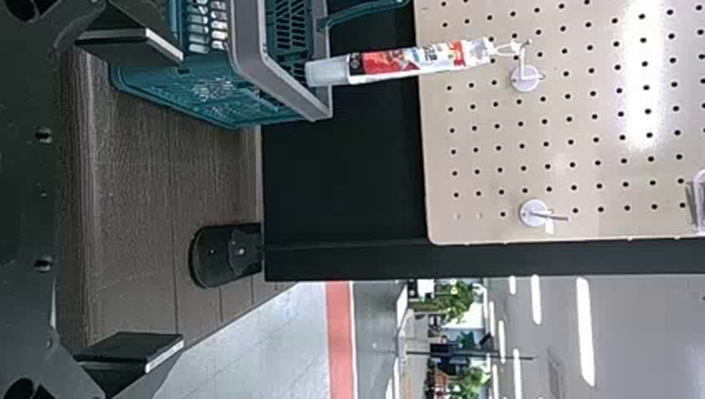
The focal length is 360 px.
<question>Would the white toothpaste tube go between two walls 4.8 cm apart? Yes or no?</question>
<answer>yes</answer>
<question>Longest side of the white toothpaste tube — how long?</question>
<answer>approx. 21.5 cm</answer>
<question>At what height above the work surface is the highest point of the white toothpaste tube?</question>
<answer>approx. 33.2 cm</answer>
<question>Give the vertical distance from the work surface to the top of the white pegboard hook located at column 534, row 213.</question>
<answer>approx. 40.9 cm</answer>
